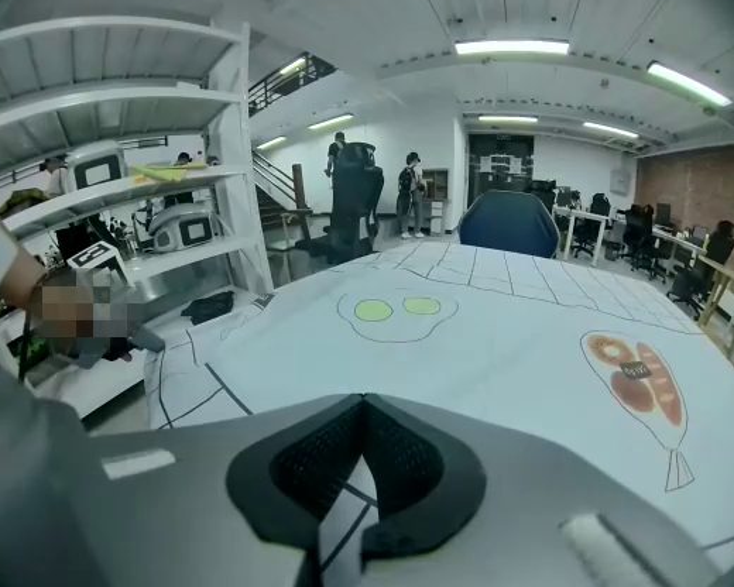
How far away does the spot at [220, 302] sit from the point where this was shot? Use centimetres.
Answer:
That's 115.4 cm.
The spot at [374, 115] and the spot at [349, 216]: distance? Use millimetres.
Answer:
Roughly 3873 mm.
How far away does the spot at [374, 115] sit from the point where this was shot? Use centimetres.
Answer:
About 364.5 cm from the camera.
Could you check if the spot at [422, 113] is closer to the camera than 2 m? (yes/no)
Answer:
No.
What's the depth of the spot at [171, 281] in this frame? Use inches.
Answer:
47.8 in.
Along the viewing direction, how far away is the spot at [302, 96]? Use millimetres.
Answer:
It's roughly 3105 mm from the lens.
